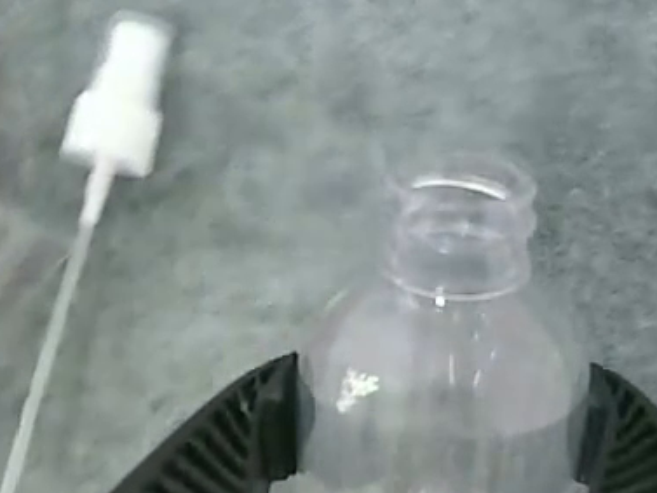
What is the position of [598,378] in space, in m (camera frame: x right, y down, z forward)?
(0.044, 0.021, 0.123)

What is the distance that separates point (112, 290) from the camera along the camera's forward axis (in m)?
0.24

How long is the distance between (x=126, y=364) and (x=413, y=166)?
3.93 inches

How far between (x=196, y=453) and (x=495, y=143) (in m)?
0.15

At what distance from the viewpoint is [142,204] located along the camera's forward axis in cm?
23.8

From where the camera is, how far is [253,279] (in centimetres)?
23.0

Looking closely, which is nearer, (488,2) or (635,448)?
(635,448)

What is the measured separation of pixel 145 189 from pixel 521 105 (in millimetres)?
113

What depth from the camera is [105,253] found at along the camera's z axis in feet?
0.78

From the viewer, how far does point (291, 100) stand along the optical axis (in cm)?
23.7

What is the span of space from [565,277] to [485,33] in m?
0.08

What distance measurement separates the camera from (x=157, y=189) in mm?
238

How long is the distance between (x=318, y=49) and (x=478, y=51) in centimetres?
4.8

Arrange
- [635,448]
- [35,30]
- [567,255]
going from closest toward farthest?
[635,448] → [567,255] → [35,30]

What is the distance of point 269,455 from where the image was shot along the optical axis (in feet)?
0.39

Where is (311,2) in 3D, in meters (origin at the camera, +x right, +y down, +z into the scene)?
(-0.005, -0.073, 0.241)

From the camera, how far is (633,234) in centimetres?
21.5

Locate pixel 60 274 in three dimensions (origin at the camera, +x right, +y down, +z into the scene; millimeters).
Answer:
(-76, 8, 238)

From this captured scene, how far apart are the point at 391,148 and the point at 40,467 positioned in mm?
133

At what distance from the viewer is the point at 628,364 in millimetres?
210

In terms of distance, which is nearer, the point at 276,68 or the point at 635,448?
the point at 635,448

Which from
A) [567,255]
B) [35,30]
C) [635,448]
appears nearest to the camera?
[635,448]
